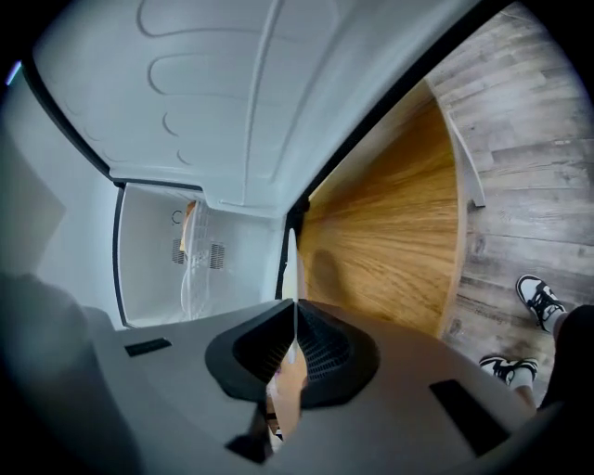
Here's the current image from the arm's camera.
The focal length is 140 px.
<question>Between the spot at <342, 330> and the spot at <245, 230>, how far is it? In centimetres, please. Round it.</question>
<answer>48 cm</answer>
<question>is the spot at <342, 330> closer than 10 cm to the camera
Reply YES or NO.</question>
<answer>YES</answer>
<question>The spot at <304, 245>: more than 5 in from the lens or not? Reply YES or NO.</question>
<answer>YES</answer>
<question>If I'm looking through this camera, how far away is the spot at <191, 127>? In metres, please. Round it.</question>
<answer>0.11 m</answer>
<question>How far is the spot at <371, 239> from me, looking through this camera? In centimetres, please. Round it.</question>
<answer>14 cm</answer>
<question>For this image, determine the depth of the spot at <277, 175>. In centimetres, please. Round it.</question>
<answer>21 cm</answer>
